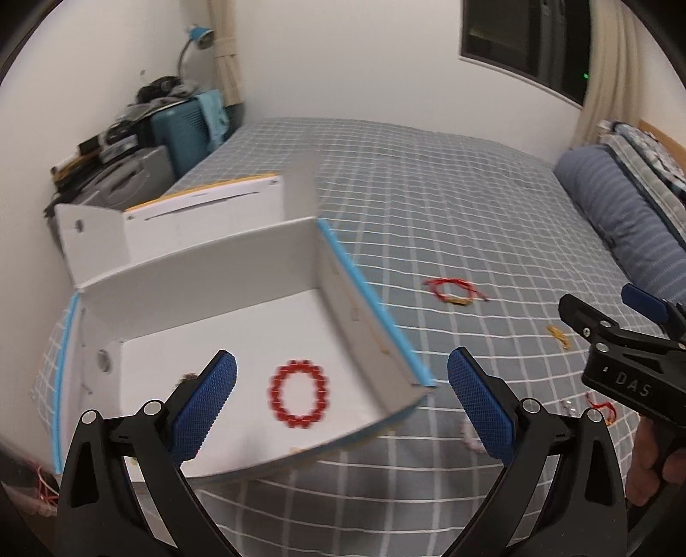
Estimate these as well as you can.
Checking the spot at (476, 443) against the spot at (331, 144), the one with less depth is the spot at (476, 443).
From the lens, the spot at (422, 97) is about 89.4 centimetres away.
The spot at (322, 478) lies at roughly 20.5 centimetres from the camera.
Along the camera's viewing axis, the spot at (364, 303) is 22.8 centimetres out.
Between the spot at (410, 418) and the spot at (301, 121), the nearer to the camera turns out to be the spot at (410, 418).
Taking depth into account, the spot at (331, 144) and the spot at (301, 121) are 27.1 centimetres apart.
